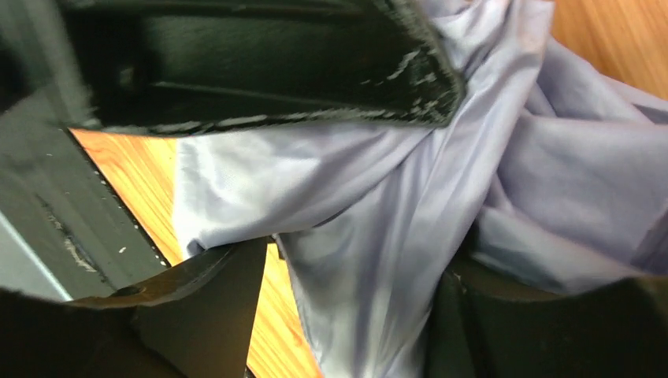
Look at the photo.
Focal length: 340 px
[request] Camera distance of pixel [411, 227]?
[A] 71 mm
[B] 102 mm
[reply] B
[request] Work out how far pixel [536, 195] is from pixel [508, 209]. In millimeters, please. Roughly is fine.
[reply] 14 mm
[request] From this vantage point, how far off is pixel [508, 209]?
[A] 36 mm
[B] 61 mm
[C] 21 mm
[D] 103 mm
[reply] D
